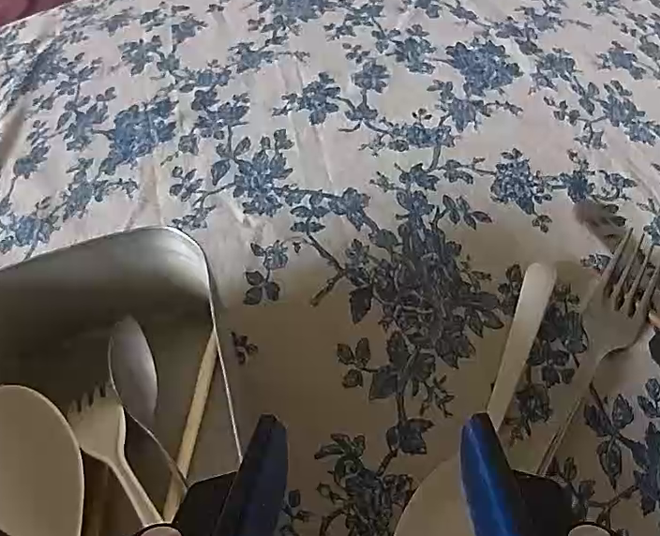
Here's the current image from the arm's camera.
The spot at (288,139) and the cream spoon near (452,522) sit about 229 millimetres from each other.
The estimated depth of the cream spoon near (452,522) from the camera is 173 millimetres.
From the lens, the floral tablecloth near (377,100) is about 344 millimetres away.
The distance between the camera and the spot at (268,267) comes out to 266 millimetres.
